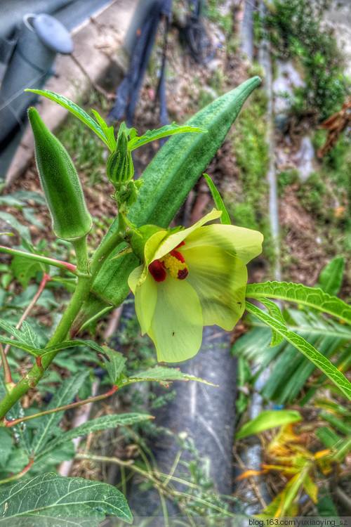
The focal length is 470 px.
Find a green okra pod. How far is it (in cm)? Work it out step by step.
Pixel: (59, 183)
Endpoints: (32, 107), (78, 238)
Apparent size = sqrt((78 - 32)^2 + (238 - 107)^2) = 139 px
Real size: about 6.9 cm
Depth = focal length * real size / apparent size = 470 * 6.9 / 139 = 23.3 cm
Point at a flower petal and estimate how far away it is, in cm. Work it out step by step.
Pixel: (217, 284)
Endpoints: (203, 246), (232, 328)
Apparent size = sqrt((232 - 203)^2 + (328 - 246)^2) = 87 px
Real size: about 4.2 cm
Depth = focal length * real size / apparent size = 470 * 4.2 / 87 = 22.7 cm
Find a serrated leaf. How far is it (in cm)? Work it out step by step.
Pixel: (94, 427)
Endpoints: (38, 454), (151, 416)
Apparent size = sqrt((151 - 38)^2 + (454 - 416)^2) = 119 px
Real size: about 7.9 cm
Depth = focal length * real size / apparent size = 470 * 7.9 / 119 = 31.2 cm
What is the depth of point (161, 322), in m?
0.23
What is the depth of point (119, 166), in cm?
20.9
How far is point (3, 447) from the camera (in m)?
0.28
